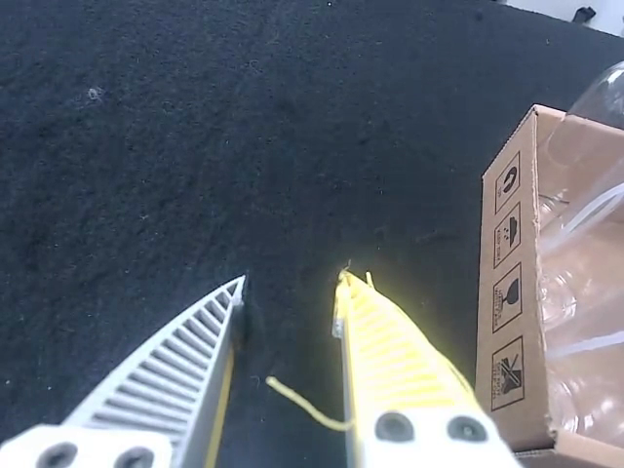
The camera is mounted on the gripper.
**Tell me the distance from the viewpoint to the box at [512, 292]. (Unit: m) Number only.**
0.157

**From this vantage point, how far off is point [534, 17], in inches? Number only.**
12.8

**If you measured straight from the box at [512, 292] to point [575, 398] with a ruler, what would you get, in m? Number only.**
0.046

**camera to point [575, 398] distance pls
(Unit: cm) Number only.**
16.0

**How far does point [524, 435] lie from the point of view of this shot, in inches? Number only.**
4.9

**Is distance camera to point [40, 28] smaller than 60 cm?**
yes

